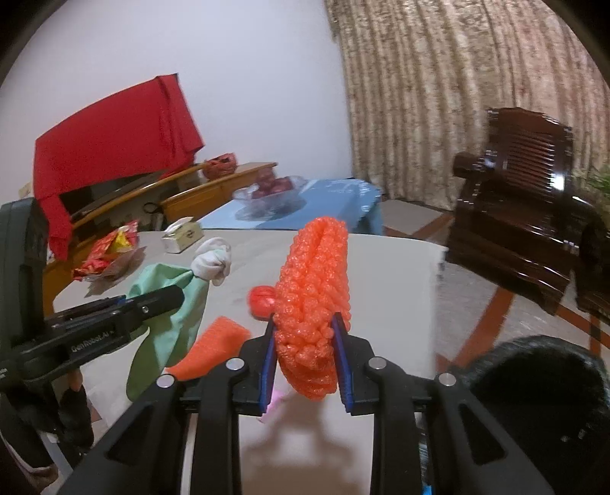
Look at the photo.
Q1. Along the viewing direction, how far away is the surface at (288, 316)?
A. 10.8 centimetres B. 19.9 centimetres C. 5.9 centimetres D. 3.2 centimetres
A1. A. 10.8 centimetres

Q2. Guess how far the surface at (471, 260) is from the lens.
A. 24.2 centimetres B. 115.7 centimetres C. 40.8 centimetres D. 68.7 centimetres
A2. B. 115.7 centimetres

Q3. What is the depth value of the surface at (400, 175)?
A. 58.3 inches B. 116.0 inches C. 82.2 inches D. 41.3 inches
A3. C. 82.2 inches

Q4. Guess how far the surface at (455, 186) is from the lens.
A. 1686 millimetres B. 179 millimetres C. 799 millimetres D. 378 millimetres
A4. A. 1686 millimetres

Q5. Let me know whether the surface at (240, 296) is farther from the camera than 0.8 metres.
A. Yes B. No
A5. B. No

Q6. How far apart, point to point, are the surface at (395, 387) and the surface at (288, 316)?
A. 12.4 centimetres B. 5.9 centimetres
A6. B. 5.9 centimetres

